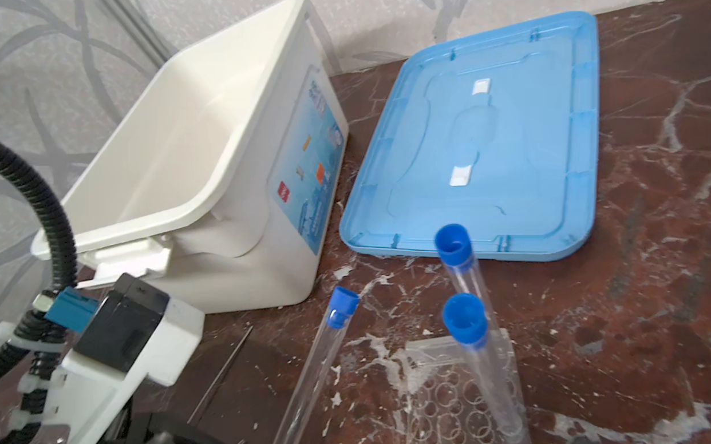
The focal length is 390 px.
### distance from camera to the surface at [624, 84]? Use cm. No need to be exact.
39

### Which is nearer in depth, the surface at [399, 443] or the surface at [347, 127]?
surface at [399, 443]

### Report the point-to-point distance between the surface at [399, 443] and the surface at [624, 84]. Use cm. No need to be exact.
39

